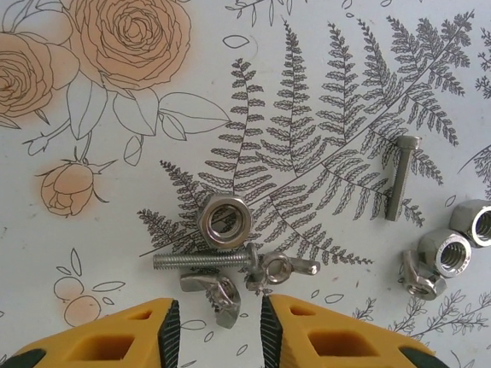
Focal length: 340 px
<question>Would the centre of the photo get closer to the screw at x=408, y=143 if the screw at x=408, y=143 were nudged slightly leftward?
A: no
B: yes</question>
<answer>B: yes</answer>
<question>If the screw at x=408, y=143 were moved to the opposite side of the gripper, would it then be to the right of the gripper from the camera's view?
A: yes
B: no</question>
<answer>B: no</answer>
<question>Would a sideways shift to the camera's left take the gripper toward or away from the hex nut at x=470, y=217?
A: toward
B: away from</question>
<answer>B: away from</answer>
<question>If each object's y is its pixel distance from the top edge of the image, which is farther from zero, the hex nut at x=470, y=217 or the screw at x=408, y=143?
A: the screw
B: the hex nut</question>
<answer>B: the hex nut</answer>
